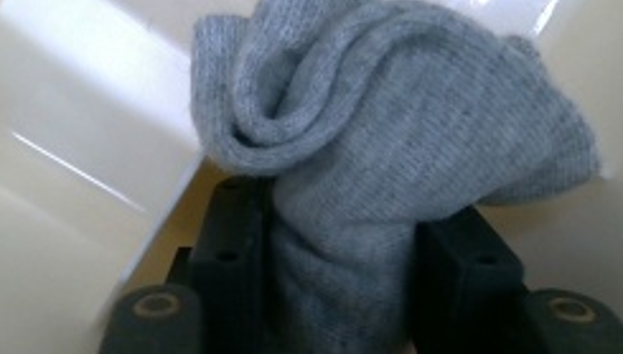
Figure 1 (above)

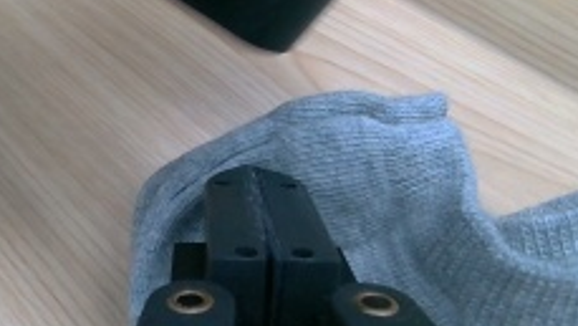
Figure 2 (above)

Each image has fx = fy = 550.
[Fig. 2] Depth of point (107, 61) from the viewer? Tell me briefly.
Point (107, 61) sits about 153 mm away.
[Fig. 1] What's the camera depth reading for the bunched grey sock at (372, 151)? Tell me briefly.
The camera is 79 mm from the bunched grey sock at (372, 151).
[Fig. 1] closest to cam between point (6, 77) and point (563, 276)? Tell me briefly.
Should be point (563, 276).
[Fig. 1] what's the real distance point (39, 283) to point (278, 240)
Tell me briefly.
They're about 42 mm apart.
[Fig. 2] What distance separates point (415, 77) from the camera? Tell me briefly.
I'd say 160 mm.
